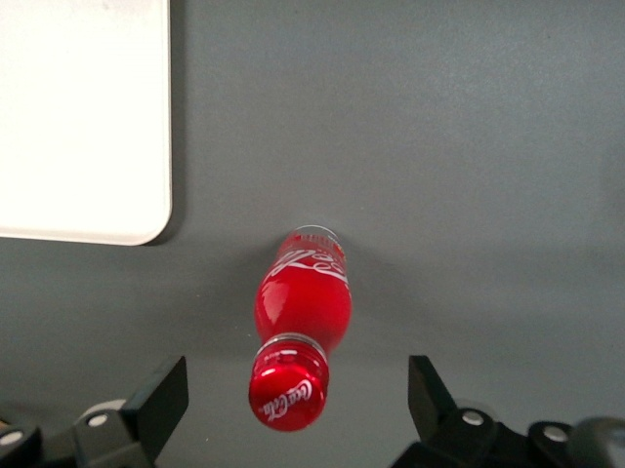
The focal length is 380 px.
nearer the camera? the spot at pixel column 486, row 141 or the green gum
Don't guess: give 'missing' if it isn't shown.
missing

From the camera's point of view, is the bottle or the spot at pixel column 289, row 211 farther away? Don't guess: give 'missing' if it isn't shown.
The spot at pixel column 289, row 211.

